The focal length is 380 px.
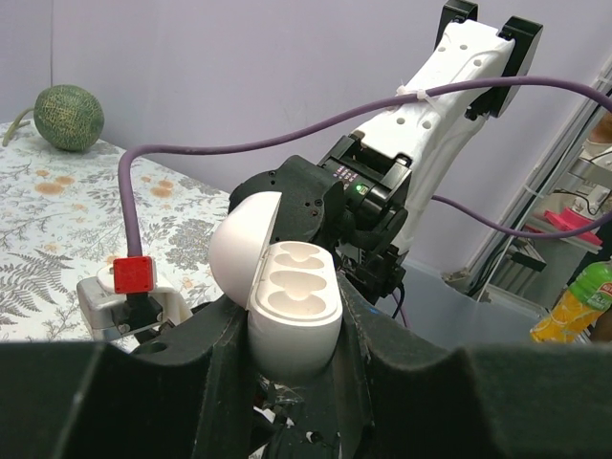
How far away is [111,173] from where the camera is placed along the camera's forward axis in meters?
0.719

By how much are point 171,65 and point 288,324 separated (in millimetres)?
823

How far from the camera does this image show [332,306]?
3.80 inches

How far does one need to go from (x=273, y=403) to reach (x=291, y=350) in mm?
212

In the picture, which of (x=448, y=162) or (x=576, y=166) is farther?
(x=576, y=166)

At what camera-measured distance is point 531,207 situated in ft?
2.316

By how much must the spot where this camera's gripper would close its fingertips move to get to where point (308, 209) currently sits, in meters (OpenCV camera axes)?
(0.007, -0.031, 0.061)

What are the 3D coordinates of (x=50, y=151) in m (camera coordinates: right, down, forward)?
(-0.477, -0.156, 0.712)

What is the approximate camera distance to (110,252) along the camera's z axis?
0.529m

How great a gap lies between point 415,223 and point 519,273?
739mm

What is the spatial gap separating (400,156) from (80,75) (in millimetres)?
826

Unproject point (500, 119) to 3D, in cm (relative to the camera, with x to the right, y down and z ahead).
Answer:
(37.4, -21.1, 68.7)

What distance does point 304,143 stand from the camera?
2.565 feet

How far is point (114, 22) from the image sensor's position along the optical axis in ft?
2.506

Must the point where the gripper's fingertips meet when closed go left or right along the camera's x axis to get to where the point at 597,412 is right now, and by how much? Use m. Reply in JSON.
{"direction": "right", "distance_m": 0.026}

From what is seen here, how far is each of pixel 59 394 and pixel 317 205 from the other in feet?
0.610

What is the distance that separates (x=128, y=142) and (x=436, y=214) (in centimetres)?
71.1

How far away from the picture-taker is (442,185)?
76.1cm

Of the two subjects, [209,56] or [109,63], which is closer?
[209,56]

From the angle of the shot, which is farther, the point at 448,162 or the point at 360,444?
the point at 448,162

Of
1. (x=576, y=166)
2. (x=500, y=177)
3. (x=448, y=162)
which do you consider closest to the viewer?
(x=448, y=162)

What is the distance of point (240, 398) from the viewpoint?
92 millimetres

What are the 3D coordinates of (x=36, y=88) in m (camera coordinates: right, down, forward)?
(-0.580, -0.320, 0.821)

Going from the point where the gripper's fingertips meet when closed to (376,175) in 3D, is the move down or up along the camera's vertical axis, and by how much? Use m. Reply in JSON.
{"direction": "up", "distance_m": 0.063}

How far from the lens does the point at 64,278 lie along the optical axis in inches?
18.14

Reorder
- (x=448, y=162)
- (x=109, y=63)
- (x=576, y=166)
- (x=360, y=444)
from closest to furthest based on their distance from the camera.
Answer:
(x=360, y=444), (x=448, y=162), (x=576, y=166), (x=109, y=63)

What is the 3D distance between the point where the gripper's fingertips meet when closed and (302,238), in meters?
0.054
